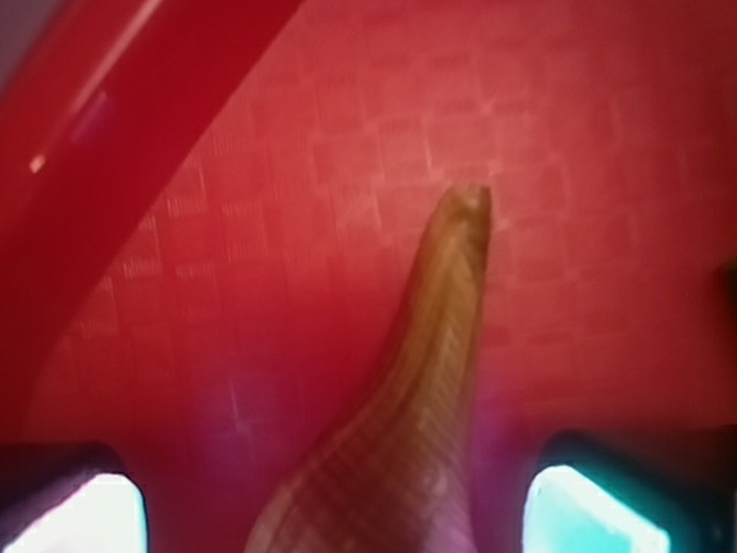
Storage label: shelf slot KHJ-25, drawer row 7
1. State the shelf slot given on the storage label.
The shelf slot is KHJ-25.
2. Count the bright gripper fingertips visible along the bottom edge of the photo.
two
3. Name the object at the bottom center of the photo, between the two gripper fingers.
a seashell
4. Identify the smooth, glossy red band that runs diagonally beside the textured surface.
It looks like the raised rim or edge of a red container.
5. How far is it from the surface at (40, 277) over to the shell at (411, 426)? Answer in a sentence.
The distance is about 6.3 centimetres.
